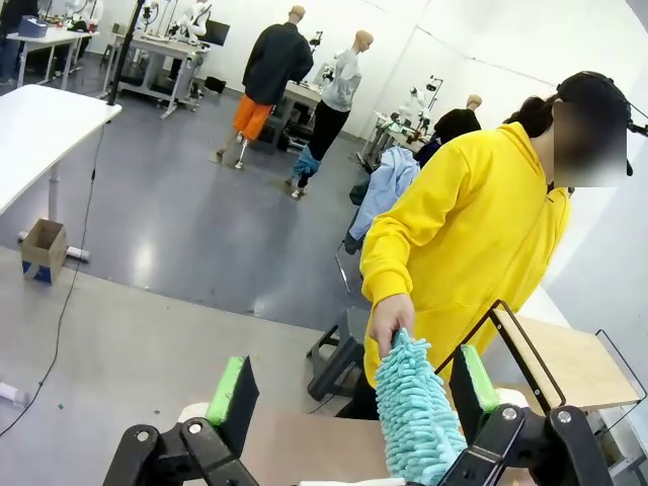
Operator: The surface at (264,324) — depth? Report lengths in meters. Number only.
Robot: 2.055
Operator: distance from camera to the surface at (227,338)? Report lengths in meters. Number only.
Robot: 1.852
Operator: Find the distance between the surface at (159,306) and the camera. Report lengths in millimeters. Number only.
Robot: 1802
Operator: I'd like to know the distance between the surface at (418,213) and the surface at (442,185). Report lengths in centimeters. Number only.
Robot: 7.0
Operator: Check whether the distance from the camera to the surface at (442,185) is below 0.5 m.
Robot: no
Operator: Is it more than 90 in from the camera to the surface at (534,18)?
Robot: yes
